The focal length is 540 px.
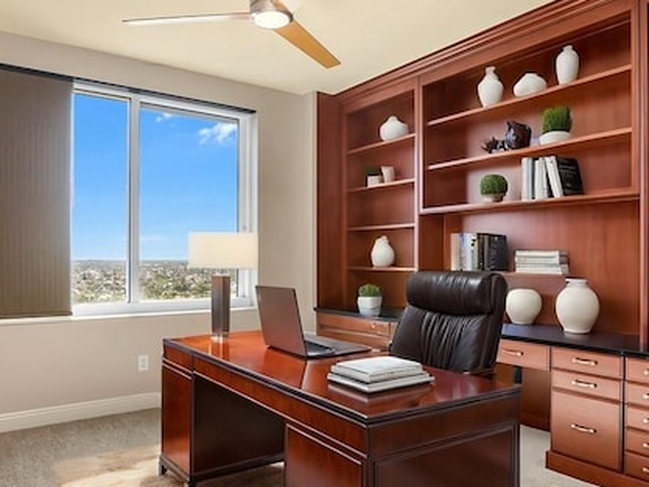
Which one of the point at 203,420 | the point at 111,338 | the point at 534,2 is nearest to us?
the point at 203,420

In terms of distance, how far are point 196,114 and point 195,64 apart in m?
0.45

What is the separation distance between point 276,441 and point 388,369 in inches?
48.7

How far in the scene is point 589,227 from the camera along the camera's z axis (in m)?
3.38

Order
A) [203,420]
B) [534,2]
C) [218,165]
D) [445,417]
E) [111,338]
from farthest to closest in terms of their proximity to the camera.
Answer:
[218,165] → [111,338] → [534,2] → [203,420] → [445,417]

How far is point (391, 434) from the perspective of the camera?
56.9 inches

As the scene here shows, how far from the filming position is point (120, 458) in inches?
111

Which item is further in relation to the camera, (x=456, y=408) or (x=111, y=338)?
(x=111, y=338)

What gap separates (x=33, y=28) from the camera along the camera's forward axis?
3.26 m

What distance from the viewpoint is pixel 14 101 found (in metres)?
3.33

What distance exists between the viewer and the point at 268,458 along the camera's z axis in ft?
8.64

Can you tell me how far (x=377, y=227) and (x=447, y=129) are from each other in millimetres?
938

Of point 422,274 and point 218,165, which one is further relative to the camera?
point 218,165

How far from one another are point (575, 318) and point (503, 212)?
98 centimetres

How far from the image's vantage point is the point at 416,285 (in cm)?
247

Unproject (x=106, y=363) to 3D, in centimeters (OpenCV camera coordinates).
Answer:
(-153, 84, 364)

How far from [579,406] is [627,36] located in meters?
2.10

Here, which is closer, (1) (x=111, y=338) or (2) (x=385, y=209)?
(1) (x=111, y=338)

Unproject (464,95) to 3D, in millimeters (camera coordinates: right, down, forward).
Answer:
(1042, -1107, 4126)

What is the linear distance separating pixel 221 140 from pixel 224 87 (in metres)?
0.42

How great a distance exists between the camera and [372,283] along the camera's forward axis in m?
4.84

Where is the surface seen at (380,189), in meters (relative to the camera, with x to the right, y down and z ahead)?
(0.48, -0.48, 4.75)

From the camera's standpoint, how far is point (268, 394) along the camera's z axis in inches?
71.2
